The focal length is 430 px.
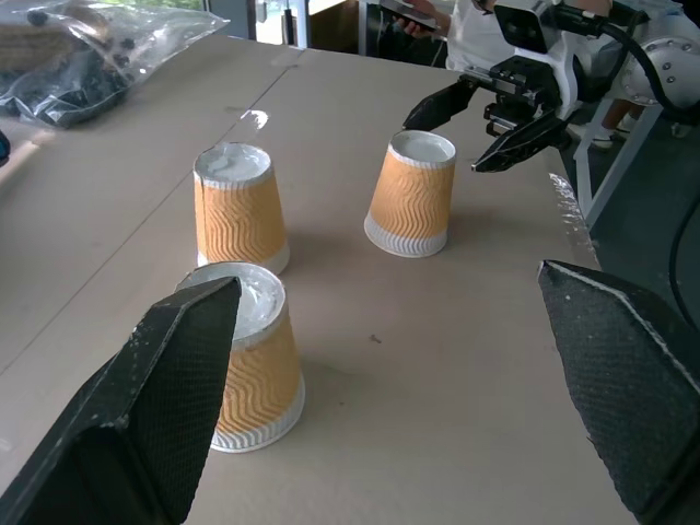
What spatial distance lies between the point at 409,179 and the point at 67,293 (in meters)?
0.26

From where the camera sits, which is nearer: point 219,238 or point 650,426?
point 650,426

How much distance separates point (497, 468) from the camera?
0.23m

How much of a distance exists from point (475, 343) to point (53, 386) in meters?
0.26

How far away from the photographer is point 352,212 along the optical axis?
0.40 meters

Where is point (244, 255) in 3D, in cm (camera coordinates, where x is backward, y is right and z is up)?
(-30.3, -7.5, 0.6)

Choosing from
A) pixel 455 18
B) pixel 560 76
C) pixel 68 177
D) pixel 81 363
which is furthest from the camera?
pixel 455 18

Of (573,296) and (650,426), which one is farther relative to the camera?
(573,296)

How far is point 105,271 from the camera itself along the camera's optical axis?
323 mm

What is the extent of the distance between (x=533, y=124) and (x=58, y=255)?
1.214 ft

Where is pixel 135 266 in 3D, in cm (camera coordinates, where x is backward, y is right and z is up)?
(-32.8, -16.6, -0.1)

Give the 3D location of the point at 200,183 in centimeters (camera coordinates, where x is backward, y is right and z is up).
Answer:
(-27.4, -9.6, 5.2)

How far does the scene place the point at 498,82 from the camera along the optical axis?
1.085ft

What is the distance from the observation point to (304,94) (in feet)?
1.92

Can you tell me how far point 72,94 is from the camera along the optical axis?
47.0 cm

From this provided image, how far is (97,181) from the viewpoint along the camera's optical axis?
0.41 meters

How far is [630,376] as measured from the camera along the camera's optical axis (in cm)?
6.8

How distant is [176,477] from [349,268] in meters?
0.28

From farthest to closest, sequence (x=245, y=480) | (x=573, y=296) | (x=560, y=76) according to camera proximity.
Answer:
(x=560, y=76) > (x=245, y=480) > (x=573, y=296)

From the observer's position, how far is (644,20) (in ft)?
1.03

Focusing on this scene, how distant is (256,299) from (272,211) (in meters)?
0.12

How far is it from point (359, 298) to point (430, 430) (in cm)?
10.9

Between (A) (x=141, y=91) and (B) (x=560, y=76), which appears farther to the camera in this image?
(A) (x=141, y=91)
